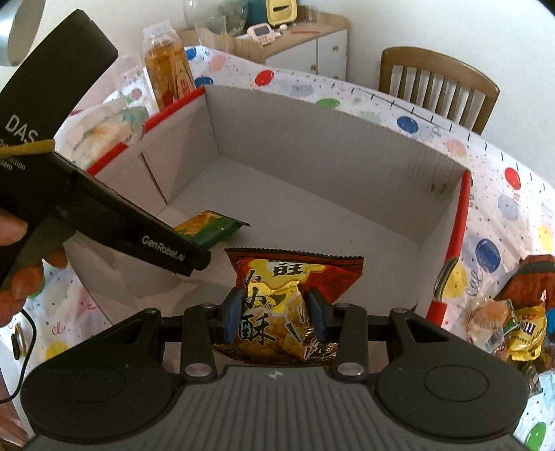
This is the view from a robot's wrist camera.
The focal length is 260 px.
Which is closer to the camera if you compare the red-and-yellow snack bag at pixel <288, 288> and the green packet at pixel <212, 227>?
red-and-yellow snack bag
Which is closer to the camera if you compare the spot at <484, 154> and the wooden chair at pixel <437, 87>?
spot at <484, 154>
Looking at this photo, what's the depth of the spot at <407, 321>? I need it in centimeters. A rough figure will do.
8
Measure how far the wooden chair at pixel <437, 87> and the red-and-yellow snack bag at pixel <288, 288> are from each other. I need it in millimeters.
941
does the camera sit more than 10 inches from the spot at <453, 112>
yes
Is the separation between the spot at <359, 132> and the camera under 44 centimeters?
yes
